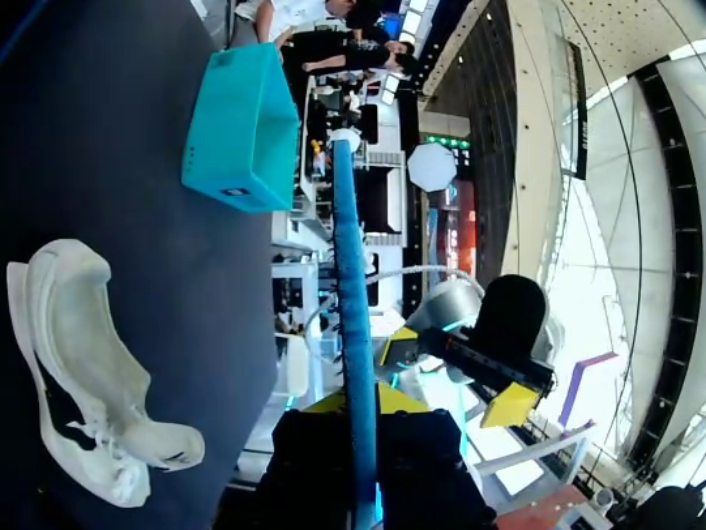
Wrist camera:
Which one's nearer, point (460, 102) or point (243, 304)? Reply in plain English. Point (243, 304).
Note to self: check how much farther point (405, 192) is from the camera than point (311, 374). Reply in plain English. Point (405, 192) is farther by 4.78 m.
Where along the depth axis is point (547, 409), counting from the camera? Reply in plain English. Estimated at 3.60 m.
